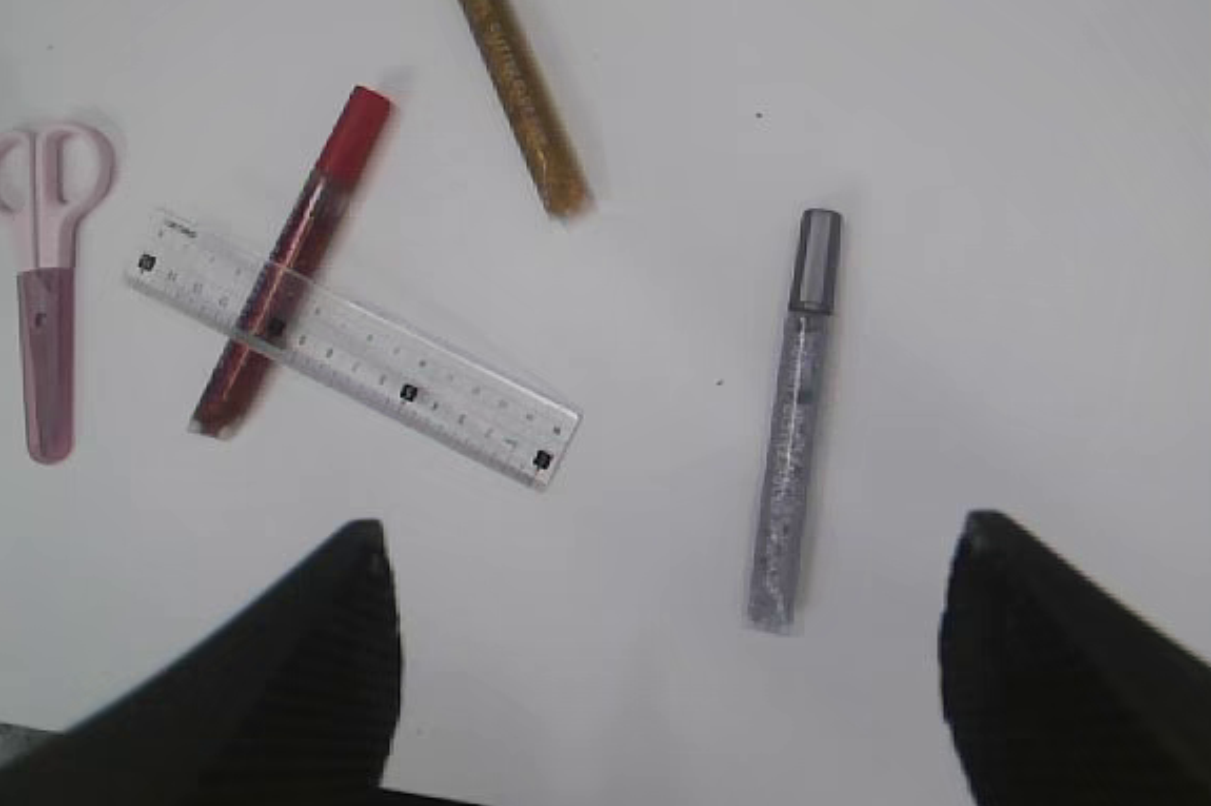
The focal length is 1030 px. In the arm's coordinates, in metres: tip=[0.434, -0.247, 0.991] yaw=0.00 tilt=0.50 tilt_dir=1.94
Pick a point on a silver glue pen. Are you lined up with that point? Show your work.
Silver glue pen: pixel (792, 421)
Spot straight below the gripper: (778, 433)
Offset right in the picture ≈ 0.005 m
Offset up in the picture ≈ 0.004 m
Picture right, in the arm's axes = (cos(yaw), sin(yaw)) = (cos(0.00), sin(0.00)) = (1.000, 0.000)
Picture up, in the arm's axes = (-sin(yaw), cos(yaw)) = (0.000, 1.000)
Move = offset right * picture right + offset up * picture up = 0.005 * (1.000, 0.000) + 0.004 * (0.000, 1.000) = (0.005, 0.004) m
New position = tip + move = (0.434, -0.247) + (0.005, 0.004) = (0.439, -0.243) m
Length of the move = sqrt(0.005^2 + 0.004^2) = 0.006 m
Lined up (within 0.02 m)? 0.006 < 0.02, so yes
